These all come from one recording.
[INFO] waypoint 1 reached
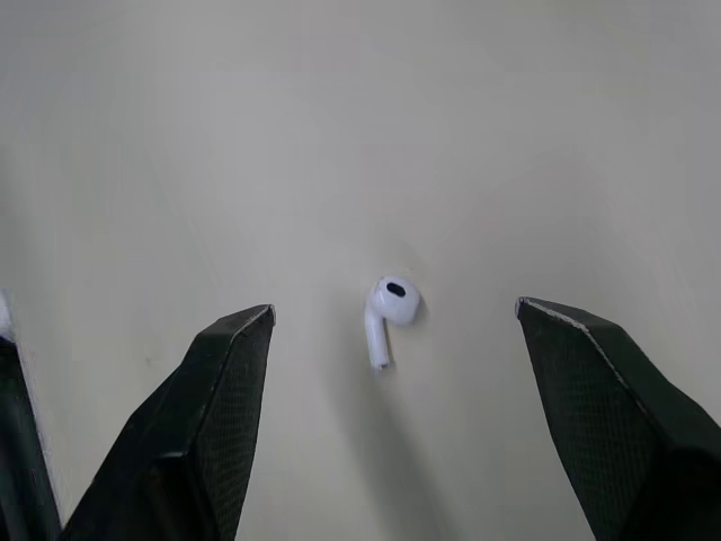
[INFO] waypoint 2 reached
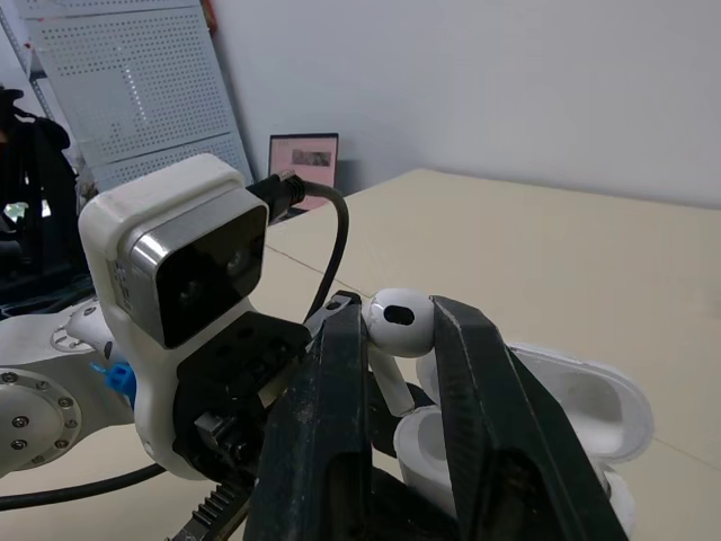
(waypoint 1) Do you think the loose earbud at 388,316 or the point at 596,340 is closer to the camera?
point at 596,340

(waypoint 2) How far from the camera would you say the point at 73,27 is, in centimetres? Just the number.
104.5

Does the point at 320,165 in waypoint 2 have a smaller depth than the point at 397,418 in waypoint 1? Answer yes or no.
no

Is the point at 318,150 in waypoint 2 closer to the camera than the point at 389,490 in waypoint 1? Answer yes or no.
no

